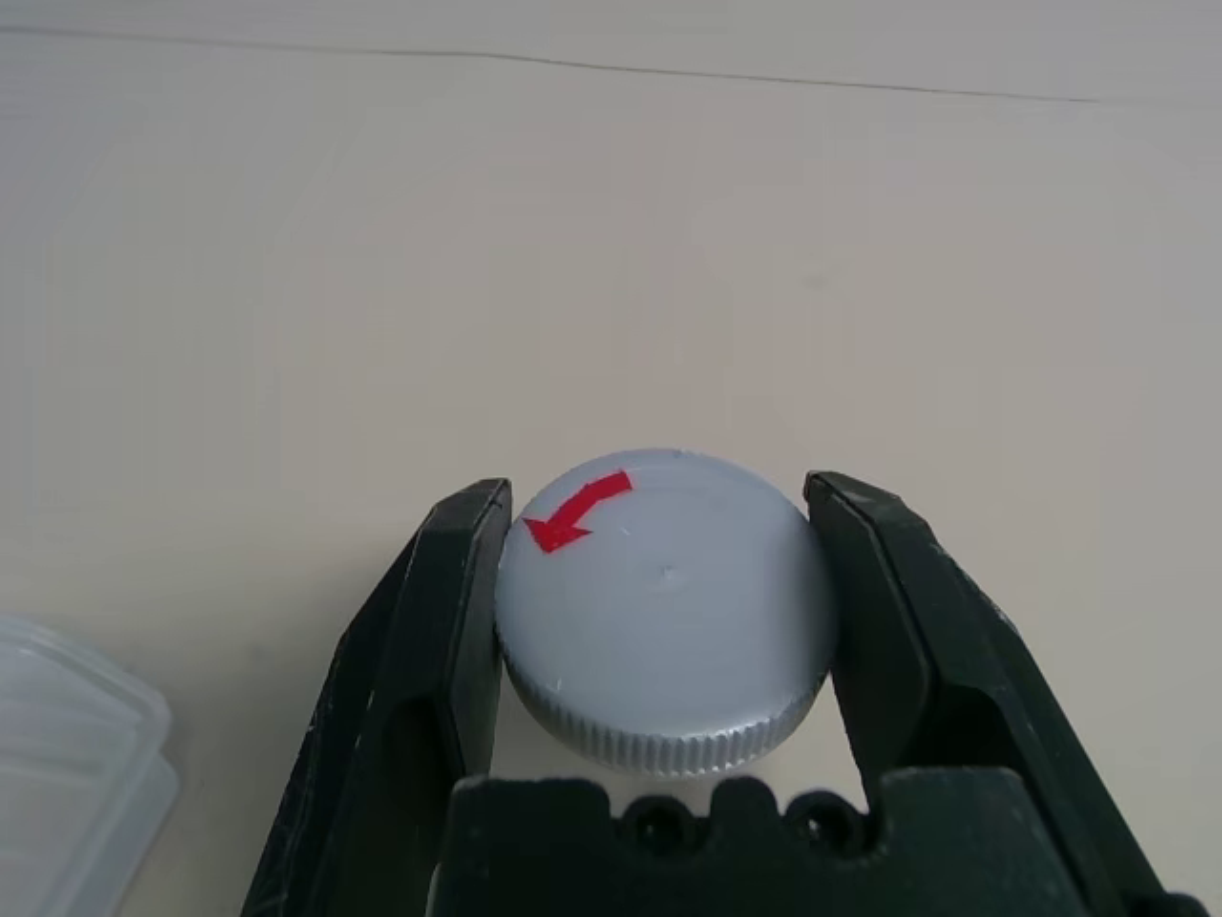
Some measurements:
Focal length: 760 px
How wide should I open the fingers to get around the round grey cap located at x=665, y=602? That'd be about 4.8 centimetres.
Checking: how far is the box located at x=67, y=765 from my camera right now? Close to 14.6 centimetres.
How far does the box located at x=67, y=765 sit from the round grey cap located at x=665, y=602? My estimate is 12.6 centimetres.
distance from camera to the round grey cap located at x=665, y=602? The camera is 10.6 centimetres from the round grey cap located at x=665, y=602.
